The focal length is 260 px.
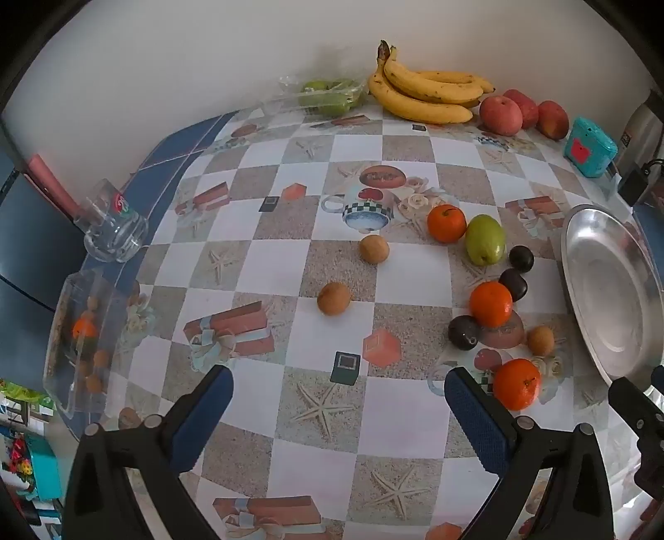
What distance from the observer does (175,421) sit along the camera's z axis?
6.2 centimetres

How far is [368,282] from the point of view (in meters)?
0.219

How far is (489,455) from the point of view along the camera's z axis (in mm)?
61

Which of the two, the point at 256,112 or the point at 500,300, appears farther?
the point at 256,112

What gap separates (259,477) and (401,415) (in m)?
0.126

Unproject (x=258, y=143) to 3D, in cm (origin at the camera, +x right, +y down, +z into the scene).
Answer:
(-12.2, -23.2, 33.6)

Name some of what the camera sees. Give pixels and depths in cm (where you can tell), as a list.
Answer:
- glass mug (113, 226)
- clear tray (79, 337)
- large steel plate (610, 290)
- green fruit (484, 240): 18.4 cm

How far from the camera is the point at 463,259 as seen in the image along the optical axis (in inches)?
8.43

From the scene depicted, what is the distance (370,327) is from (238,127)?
0.449m

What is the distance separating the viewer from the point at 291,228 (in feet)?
0.846

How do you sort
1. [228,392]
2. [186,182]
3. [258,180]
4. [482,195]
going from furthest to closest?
[186,182] → [258,180] → [482,195] → [228,392]

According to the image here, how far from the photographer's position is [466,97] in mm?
264

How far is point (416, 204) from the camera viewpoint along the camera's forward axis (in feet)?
0.811

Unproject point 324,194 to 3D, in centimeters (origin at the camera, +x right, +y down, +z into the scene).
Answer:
(-1.3, -10.9, 27.1)

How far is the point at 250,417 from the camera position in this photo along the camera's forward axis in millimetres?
184

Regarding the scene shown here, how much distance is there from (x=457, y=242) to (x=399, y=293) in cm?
8.1

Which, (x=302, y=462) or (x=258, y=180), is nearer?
(x=302, y=462)

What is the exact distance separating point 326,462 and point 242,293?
168mm
